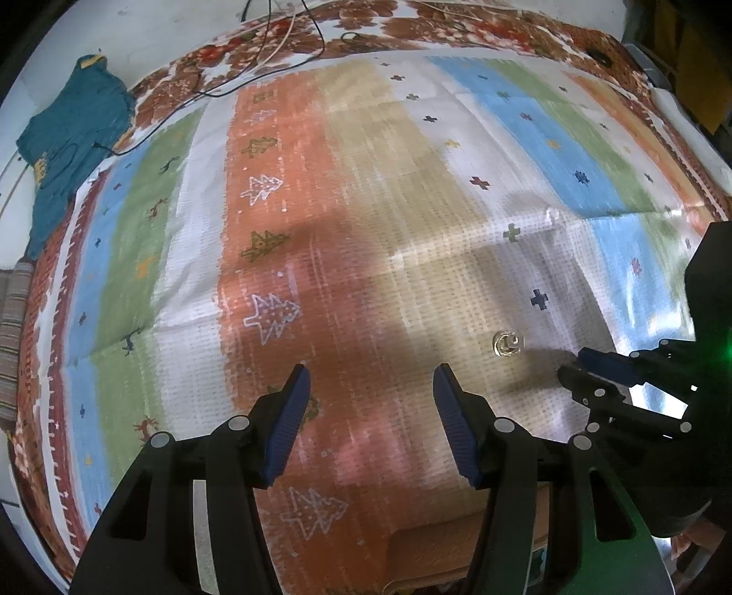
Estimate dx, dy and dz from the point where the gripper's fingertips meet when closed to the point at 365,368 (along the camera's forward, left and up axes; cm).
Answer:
(4.4, 0.3, -0.7)

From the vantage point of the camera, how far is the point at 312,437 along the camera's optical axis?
157 millimetres

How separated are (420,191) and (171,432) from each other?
277mm

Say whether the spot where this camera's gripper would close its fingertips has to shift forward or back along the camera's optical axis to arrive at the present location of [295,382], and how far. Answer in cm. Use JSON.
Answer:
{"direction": "back", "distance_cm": 2.7}

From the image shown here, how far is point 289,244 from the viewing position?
0.684ft

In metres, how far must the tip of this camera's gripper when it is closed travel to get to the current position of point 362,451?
0.061

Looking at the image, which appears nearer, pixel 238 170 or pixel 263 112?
pixel 238 170

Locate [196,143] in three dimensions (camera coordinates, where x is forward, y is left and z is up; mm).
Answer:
(275, 230, 208)

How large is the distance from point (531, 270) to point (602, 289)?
73 millimetres

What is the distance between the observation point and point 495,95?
0.282 meters

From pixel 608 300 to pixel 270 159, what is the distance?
0.340 meters

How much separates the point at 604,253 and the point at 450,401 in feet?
0.691

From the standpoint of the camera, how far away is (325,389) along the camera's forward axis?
0.170 meters

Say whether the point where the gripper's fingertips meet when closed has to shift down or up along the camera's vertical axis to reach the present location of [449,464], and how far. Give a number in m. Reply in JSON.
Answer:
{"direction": "down", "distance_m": 0.065}

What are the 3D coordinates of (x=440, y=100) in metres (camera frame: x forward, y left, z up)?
(0.274, -0.085, 0.248)

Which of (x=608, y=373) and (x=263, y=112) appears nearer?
(x=608, y=373)

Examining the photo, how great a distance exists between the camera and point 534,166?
0.226m

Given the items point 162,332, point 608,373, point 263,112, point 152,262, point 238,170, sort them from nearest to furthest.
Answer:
1. point 608,373
2. point 162,332
3. point 152,262
4. point 238,170
5. point 263,112

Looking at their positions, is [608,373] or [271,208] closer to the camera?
[608,373]

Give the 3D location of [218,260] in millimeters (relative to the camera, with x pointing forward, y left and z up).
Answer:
(208, 126, 34)

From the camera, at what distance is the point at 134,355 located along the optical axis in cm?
17.8

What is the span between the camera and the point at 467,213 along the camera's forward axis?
0.204m

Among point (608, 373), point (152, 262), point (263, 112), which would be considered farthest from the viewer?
point (263, 112)

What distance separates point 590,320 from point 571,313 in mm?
21

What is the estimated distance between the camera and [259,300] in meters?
0.192

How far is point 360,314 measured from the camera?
0.612 ft

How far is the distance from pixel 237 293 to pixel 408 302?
12.5 centimetres
